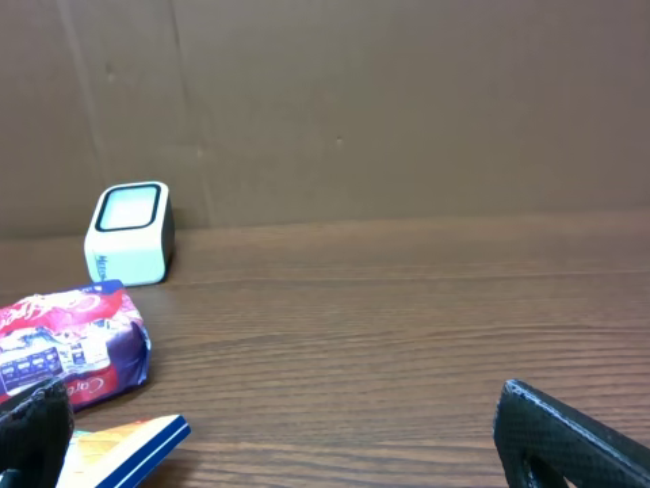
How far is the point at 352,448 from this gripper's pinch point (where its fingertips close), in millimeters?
226

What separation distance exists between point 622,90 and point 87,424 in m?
0.683

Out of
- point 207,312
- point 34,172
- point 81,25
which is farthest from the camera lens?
point 34,172

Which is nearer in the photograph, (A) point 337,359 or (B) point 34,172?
(A) point 337,359

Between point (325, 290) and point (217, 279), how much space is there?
0.420 feet

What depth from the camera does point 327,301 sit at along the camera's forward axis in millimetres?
454

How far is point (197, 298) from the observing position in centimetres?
46.5

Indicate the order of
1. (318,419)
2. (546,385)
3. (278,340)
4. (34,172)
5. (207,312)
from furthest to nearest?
(34,172) > (207,312) > (278,340) > (546,385) > (318,419)

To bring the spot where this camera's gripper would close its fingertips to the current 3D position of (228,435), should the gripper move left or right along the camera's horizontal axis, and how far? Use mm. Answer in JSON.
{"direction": "left", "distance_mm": 59}

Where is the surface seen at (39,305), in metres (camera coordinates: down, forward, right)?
(0.049, 0.326, -0.226)

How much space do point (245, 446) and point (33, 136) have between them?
543 millimetres

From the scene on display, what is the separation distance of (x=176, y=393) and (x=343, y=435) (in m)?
0.137

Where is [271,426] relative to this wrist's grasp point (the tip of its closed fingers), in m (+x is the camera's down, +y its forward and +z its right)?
(0.096, 0.217, -0.029)

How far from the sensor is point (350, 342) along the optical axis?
394mm

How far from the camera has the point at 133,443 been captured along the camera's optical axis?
231 mm

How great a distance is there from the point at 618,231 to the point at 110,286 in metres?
0.584

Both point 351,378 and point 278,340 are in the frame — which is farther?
point 278,340

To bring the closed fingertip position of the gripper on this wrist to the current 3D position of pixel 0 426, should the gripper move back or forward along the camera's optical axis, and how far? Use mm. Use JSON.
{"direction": "back", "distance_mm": 27}

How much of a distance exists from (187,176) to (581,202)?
21.61 inches

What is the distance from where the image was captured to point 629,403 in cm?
32.6

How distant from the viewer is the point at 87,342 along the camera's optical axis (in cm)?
30.8

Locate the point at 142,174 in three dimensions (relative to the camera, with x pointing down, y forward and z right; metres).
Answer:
(-0.100, 0.607, -0.262)

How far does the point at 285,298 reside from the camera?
1.507 ft

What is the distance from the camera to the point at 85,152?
59.1 centimetres

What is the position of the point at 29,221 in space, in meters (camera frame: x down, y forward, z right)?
(-0.035, 0.636, -0.460)

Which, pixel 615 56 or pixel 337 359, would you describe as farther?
pixel 615 56

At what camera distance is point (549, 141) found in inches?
23.61
